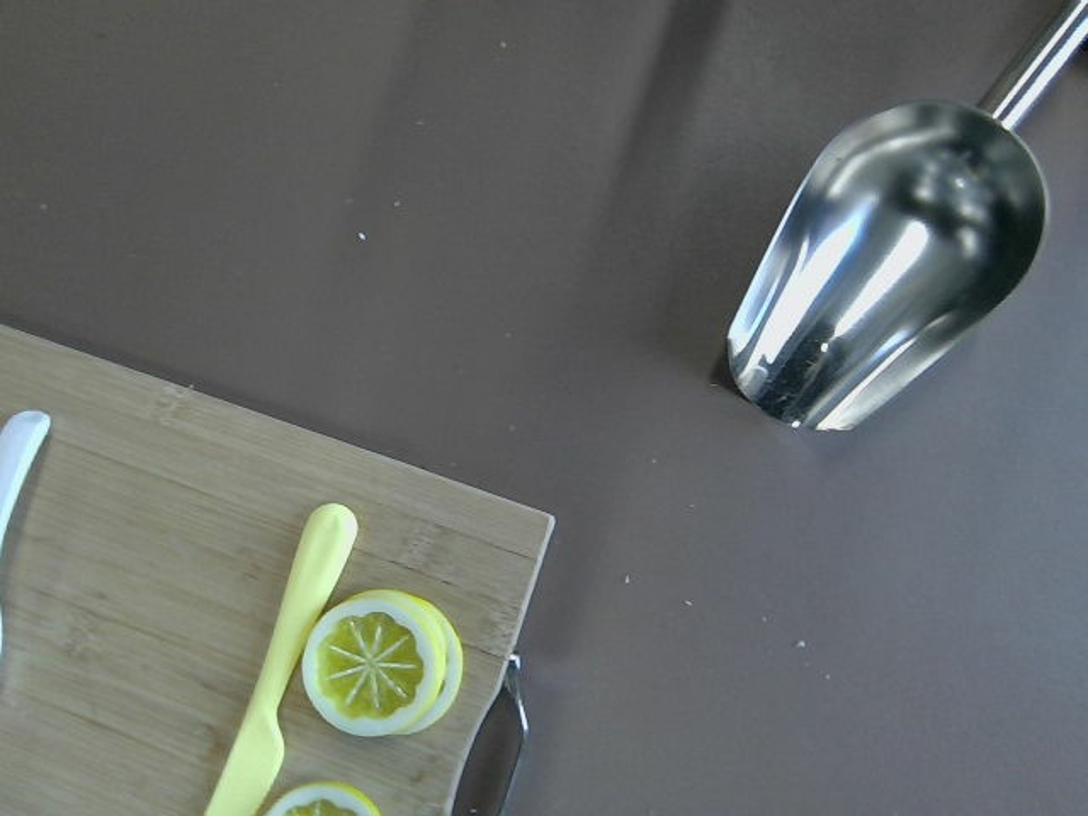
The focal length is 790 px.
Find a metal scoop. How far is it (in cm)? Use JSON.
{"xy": [884, 254], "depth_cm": 34.2}
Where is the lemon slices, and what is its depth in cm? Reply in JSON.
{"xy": [376, 660], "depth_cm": 33.3}
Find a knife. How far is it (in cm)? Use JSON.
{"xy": [281, 663], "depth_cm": 33.9}
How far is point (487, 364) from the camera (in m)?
0.374
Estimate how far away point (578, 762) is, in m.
0.351
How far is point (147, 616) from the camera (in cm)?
35.3
